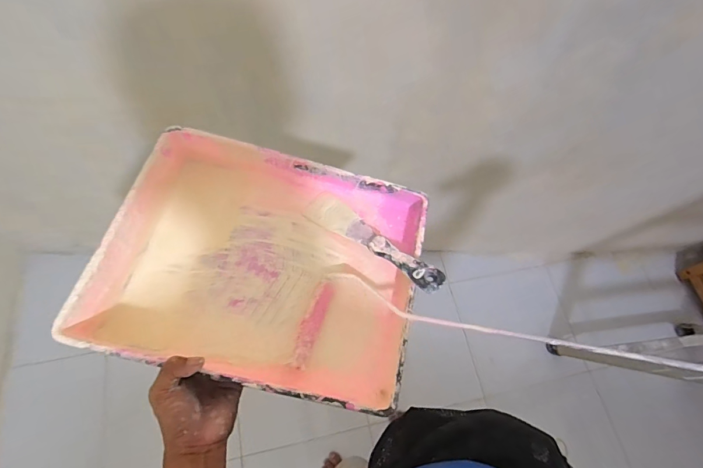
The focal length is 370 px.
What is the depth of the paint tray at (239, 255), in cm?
45.8
